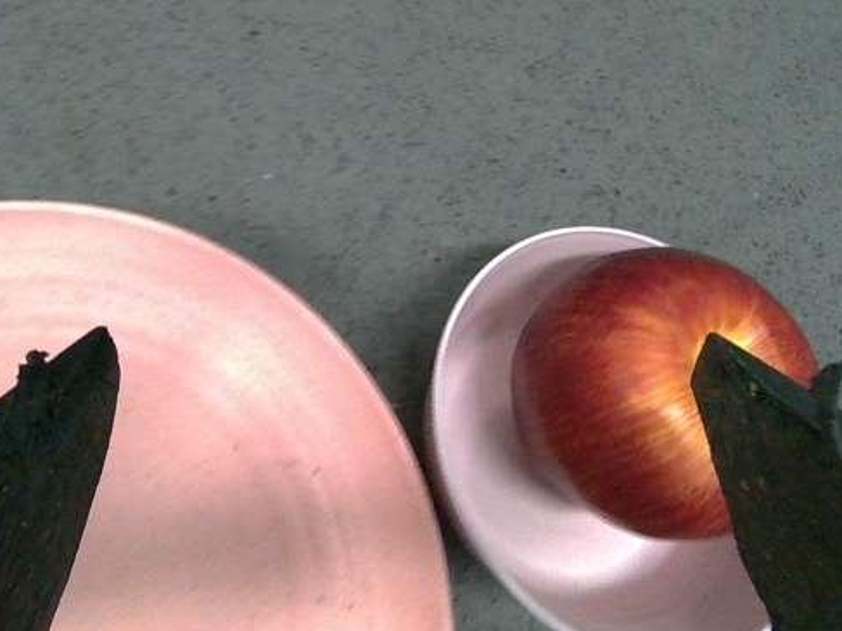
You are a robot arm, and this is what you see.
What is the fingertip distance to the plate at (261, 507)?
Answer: 11.9 centimeters away.
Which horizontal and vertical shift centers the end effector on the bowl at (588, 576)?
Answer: 6.8 centimeters right and 13.0 centimeters down, then it's aligned.
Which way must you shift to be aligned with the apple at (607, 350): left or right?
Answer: It's right for the apple.
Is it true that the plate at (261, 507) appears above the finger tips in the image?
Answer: No.
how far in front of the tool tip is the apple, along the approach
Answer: The apple: 5.6 centimeters.
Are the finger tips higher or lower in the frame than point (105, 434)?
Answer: In the frame, the finger tips appear higher than point (105, 434).
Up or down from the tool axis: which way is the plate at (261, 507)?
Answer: In the gripper's frame, the vertical direction toward the plate at (261, 507) is down.
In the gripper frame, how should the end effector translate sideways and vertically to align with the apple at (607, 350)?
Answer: To center the apple at (607, 350) on the tool axis, the gripper moves 5.8 centimeters right and 4.5 centimeters down.
